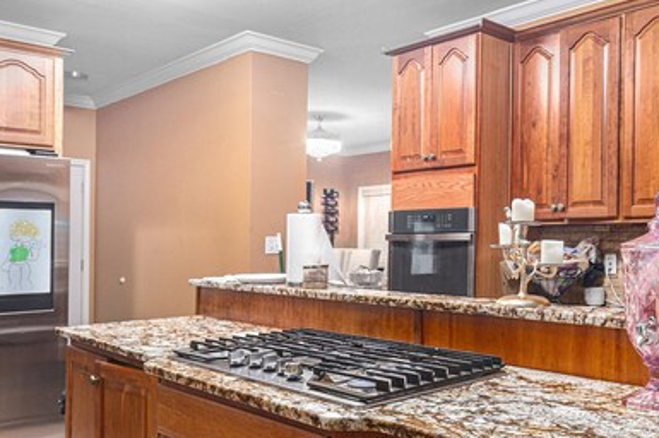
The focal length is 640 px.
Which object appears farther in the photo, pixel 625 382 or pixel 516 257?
pixel 516 257

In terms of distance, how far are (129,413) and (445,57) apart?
275 cm

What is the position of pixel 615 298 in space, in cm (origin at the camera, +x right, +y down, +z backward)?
(166, 46, -353)

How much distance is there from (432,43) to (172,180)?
2.52 metres

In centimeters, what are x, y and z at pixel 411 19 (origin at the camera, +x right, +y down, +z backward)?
(55, -130, -428)

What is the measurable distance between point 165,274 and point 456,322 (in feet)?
13.2

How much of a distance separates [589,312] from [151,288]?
462 centimetres

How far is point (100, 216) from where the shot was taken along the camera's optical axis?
21.3 ft

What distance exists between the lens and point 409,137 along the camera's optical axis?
4.10m

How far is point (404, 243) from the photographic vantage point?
4.02m

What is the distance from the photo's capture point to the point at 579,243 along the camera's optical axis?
377cm

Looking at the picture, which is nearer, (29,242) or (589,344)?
(589,344)

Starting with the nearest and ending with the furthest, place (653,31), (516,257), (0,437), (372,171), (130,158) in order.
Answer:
(516,257) → (653,31) → (0,437) → (130,158) → (372,171)

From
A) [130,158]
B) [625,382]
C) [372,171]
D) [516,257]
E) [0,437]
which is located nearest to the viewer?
[625,382]

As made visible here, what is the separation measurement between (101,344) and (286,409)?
117 cm

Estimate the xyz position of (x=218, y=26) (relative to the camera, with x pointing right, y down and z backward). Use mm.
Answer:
(-724, -1277, -4531)

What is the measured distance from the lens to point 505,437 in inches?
41.0

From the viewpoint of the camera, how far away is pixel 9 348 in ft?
12.8

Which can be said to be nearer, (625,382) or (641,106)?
(625,382)

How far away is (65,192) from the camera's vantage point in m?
4.15

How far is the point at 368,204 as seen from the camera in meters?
9.51

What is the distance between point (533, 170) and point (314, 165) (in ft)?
20.2

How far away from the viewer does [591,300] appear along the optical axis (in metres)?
3.52
